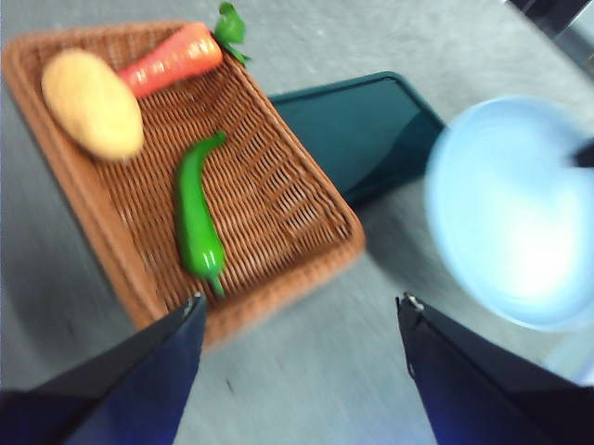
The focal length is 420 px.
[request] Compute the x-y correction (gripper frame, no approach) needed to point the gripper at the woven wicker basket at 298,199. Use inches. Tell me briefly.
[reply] The gripper should go 0.2 inches left and 1.7 inches down.
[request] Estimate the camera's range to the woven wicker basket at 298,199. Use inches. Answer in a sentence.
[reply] The distance from the camera to the woven wicker basket at 298,199 is 15.3 inches.
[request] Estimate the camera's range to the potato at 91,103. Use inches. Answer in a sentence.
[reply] The distance from the camera to the potato at 91,103 is 12.6 inches.
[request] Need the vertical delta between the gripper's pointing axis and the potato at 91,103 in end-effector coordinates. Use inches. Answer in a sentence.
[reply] In the end effector frame, the vertical misalignment between the approach axis and the potato at 91,103 is 1.8 inches up.
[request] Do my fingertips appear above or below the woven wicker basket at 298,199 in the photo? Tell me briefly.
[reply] In the photo, the fingertips are below the woven wicker basket at 298,199.
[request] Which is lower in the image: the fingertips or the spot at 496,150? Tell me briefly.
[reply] In the image, the fingertips appear lower than the spot at 496,150.
